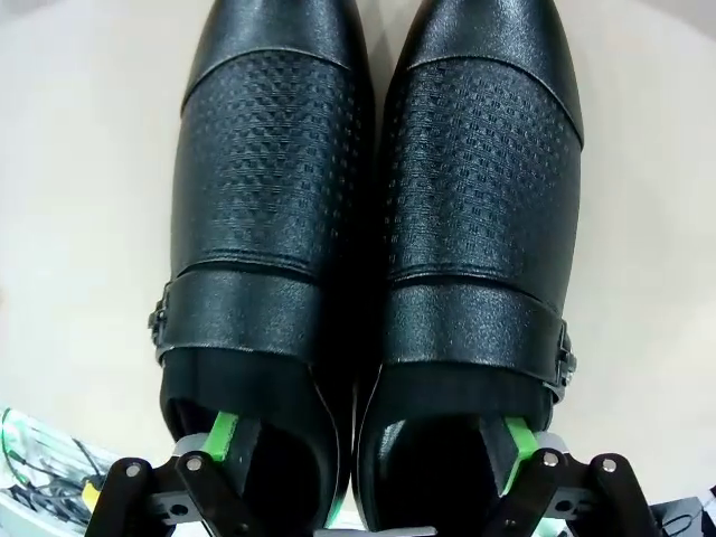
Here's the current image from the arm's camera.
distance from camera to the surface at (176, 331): 105 mm
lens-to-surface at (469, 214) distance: 110 mm
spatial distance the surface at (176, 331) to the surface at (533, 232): 107 mm
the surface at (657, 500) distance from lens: 239 mm
